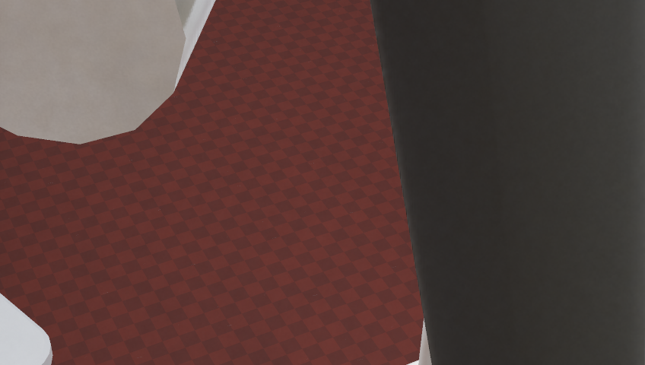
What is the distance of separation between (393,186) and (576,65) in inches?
75.41

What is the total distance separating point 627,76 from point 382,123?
206.1 cm

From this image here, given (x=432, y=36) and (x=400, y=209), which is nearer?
(x=432, y=36)

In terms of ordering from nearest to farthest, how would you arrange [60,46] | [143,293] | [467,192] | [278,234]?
1. [467,192]
2. [60,46]
3. [143,293]
4. [278,234]

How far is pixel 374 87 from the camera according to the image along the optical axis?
240.1cm

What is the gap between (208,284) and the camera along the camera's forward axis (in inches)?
75.81

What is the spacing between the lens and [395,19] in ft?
0.794

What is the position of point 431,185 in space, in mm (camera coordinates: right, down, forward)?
(27, 1, 267)

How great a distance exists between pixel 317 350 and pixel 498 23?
5.325 ft

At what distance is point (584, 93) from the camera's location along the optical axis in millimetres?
240

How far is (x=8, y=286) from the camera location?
1903 mm

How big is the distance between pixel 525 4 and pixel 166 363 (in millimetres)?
1624

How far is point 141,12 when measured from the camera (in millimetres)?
283

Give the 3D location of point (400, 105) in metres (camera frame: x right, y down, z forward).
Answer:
(0.019, -0.018, 0.260)

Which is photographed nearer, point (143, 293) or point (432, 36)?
point (432, 36)

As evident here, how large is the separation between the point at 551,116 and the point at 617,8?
0.089 feet

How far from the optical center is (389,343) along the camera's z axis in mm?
1836

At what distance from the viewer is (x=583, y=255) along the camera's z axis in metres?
0.269

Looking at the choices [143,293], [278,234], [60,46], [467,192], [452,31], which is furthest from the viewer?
[278,234]

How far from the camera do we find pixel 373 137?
2.266 metres

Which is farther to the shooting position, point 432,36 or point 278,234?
point 278,234

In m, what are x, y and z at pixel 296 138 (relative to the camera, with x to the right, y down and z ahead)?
(-0.054, -0.091, 2.252)
